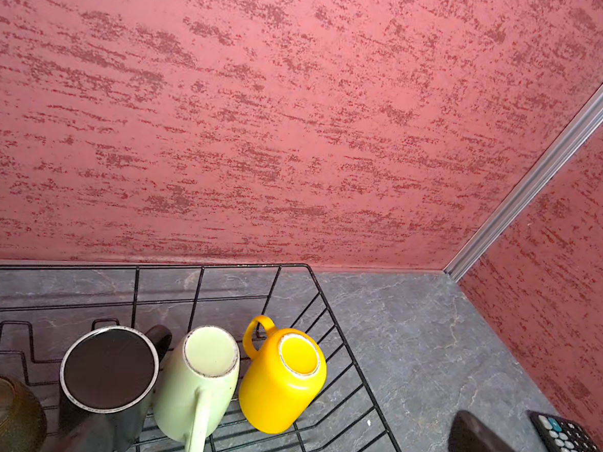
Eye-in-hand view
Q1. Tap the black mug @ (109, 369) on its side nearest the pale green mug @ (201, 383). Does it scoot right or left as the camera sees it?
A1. left

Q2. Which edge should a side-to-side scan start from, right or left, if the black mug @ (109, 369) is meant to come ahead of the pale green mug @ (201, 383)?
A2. left

